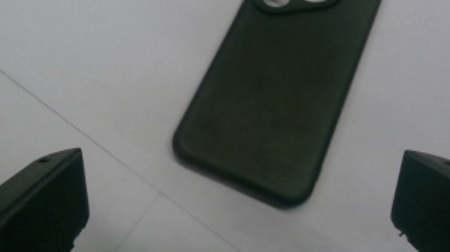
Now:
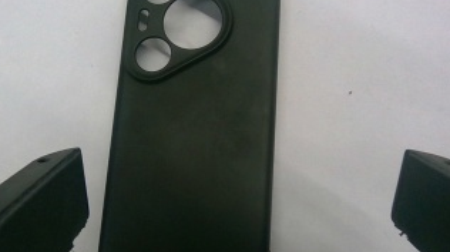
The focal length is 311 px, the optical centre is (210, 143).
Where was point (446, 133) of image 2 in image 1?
[392, 49]
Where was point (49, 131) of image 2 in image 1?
[75, 49]
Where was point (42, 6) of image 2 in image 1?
out of view
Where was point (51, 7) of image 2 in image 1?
out of view
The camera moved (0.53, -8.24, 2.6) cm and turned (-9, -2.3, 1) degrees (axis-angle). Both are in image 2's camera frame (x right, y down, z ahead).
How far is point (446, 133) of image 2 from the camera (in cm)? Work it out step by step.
In image 1: (392, 49)
Lens distortion: small
Corrected for the turn = (392, 49) rotated by (9, 2.3, -1) degrees = (420, -14)
Parallax in y = -14 - 133 = -147 px
Pixels from centre = -14 - 143 = -157 px
Depth = (focal length · move down - pixels from centre · move ahead) / parallax = (311 · (-8.24) - (-157) · 2.6) / (-147) = (-2562.64 - (-408.2)) / (-147) = -2154.44 / (-147) = 14.7 cm
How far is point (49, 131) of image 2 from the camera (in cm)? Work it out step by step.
In image 1: (75, 49)
Lens distortion: small
Corrected for the turn = (75, 49) rotated by (9, 2.3, -1) degrees = (80, -3)
Parallax in y = -3 - 131 = -134 px
Pixels from centre = -3 - 143 = -146 px
Depth = (focal length · move down - pixels from centre · move ahead) / parallax = (311 · (-8.24) - (-146) · 2.6) / (-134) = (-2562.64 - (-379.6)) / (-134) = -2183.04 / (-134) = 16.3 cm
